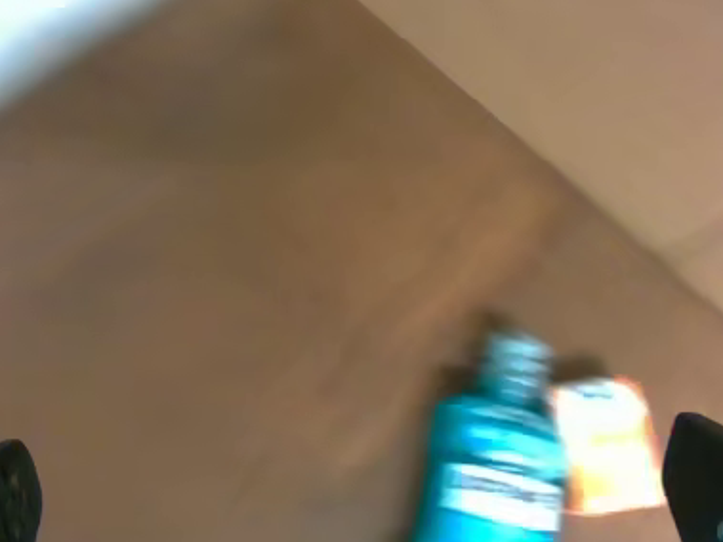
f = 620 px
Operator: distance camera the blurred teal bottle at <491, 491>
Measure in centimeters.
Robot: The camera is 35.4 cm from the blurred teal bottle at <491, 491>.
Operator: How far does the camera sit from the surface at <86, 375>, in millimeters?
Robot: The surface at <86, 375> sits about 345 mm away.
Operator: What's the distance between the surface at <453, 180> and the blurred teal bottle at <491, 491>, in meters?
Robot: Approximately 0.199 m.
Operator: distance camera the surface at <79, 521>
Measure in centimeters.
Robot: It's about 32.4 cm away.
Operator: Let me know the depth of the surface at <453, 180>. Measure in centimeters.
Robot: Looks like 42.5 cm.
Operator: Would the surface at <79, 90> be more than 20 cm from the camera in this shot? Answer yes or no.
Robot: Yes
